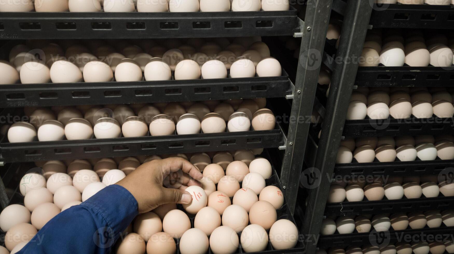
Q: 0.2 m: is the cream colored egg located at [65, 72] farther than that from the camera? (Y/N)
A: Y.
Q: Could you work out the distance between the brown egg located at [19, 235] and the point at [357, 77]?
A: Approx. 0.538 m.
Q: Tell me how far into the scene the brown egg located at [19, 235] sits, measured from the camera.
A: Approx. 0.545 m.
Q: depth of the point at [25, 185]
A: Approx. 0.619 m.
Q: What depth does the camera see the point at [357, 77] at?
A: Approx. 0.570 m.
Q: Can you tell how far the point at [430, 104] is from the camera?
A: Approx. 0.651 m.
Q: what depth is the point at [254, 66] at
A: Approx. 0.612 m.
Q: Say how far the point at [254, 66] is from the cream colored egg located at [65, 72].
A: Approx. 0.283 m.
